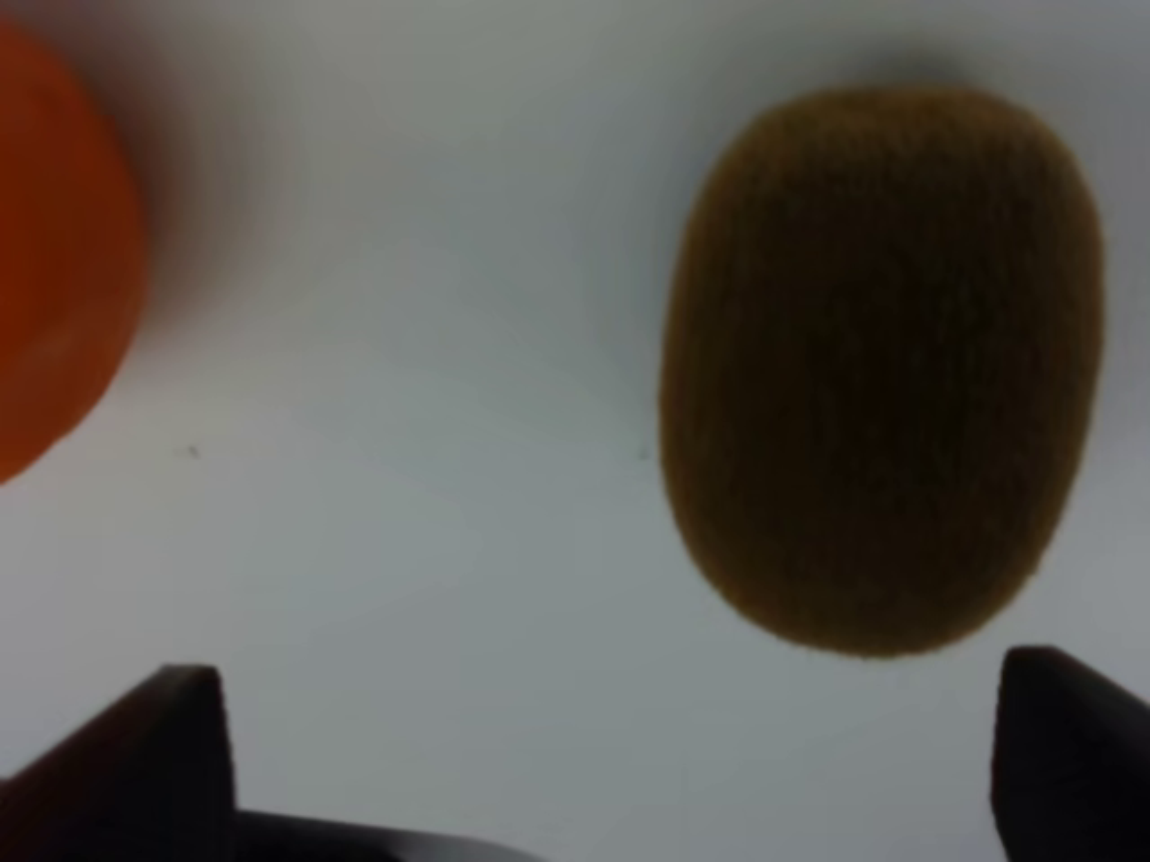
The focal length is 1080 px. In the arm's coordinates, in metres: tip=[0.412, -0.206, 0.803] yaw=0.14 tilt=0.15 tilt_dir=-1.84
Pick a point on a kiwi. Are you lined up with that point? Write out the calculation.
Kiwi: at (883, 358)
Going straight down, the gripper lands at: (623, 389)
Gap right in the picture ~ 0.032 m
Gap up in the picture ~ 0.028 m
Picture right, in the arm's axes = (cos(yaw), sin(yaw)) = (cos(0.14), sin(0.14)) = (0.990, 0.140)
Picture up, in the arm's axes = (-sin(yaw), cos(yaw)) = (-0.140, 0.990)
Move = gap right * picture right + gap up * picture up = 0.032 * (0.990, 0.140) + 0.028 * (-0.140, 0.990) = (0.028, 0.032) m
Goal = tip + move = (0.412, -0.206) + (0.028, 0.032) = (0.440, -0.174) m
Length of the move = sqrt(0.028**2 + 0.032**2) = 0.043 m
Lined up (within 0.02 m)? 0.043 >= 0.02, so no
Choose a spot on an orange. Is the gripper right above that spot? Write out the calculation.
Orange: at (45, 270)
Going straight down, the gripper lands at: (623, 389)
Gap right in the picture ~ -0.073 m
Gap up in the picture ~ 0.036 m
Picture right, in the arm's axes = (cos(yaw), sin(yaw)) = (cos(0.14), sin(0.14)) = (0.990, 0.140)
Picture up, in the arm's axes = (-sin(yaw), cos(yaw)) = (-0.140, 0.990)
Move = gap right * picture right + gap up * picture up = -0.073 * (0.990, 0.140) + 0.036 * (-0.140, 0.990) = (-0.077, 0.025) m
Goal = tip + move = (0.412, -0.206) + (-0.077, 0.025) = (0.335, -0.181) m
Length of the move = sqrt((-0.077)**2 + 0.025**2) = 0.081 m
Lined up (within 0.02 m)? 0.081 >= 0.02, so no
